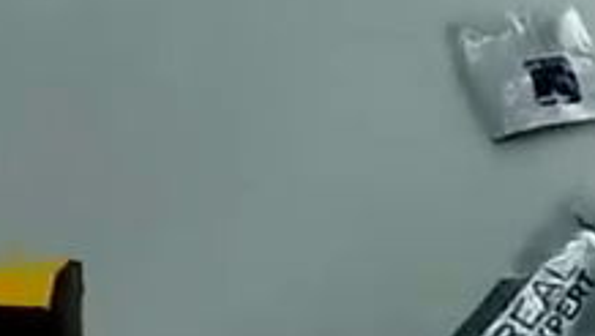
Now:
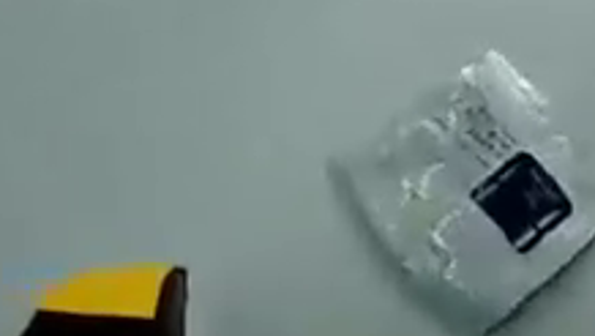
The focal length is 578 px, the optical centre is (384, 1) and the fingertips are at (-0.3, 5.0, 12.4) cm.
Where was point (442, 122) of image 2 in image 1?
[522, 20]
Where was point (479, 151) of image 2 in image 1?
[538, 45]
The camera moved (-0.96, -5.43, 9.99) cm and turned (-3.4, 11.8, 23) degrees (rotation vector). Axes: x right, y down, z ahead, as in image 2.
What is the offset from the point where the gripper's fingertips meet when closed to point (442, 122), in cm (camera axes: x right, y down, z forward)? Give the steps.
In image 1: (522, 20)
Lens distortion: small
Without the rotation = (522, 20) rotated by (3.4, -11.8, -23) degrees = (393, -44)
Parallax in y = -44 - 122 = -166 px
Pixels from centre = -44 - 1 = -45 px
Depth = (focal length * move down - pixels from centre * move ahead) / parallax = (578 * (-5.43) - (-45) * 9.99) / (-166) = (-3138.54 - (-449.55)) / (-166) = -2688.99 / (-166) = 16.2 cm
Right of the camera = (x - centre x) * depth / focal length = (442 - 384) * 16.2 / 578 = 1.6 cm
Down from the camera = (y - centre y) * depth / focal length = (122 - 1) * 16.2 / 578 = 3.4 cm
From the fingertips = (right, down, depth) - fingertips = (1.6, 3.4, 16.2) - (-0.3, 5.0, 12.4) = (1.9, -1.6, 3.8) cm
Between the fingers? no
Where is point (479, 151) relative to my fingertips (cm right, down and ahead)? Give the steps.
In image 1: (538, 45)
Lens distortion: small
Without the rotation = (538, 45) rotated by (3.4, -11.8, -23) degrees = (417, -28)
Parallax in y = -28 - 151 = -179 px
Pixels from centre = -28 - 1 = -29 px
Depth = (focal length * move down - pixels from centre * move ahead) / parallax = (578 * (-5.43) - (-29) * 9.99) / (-179) = (-3138.54 - (-289.71)) / (-179) = -2848.83 / (-179) = 15.9 cm
Right of the camera ~ 2.7 cm
Down from the camera ~ 4.3 cm
From the fingertips = (right, down, depth) - fingertips = (2.7, 4.3, 15.9) - (-0.3, 5.0, 12.4) = (3.0, -0.7, 3.5) cm
Between the fingers? no
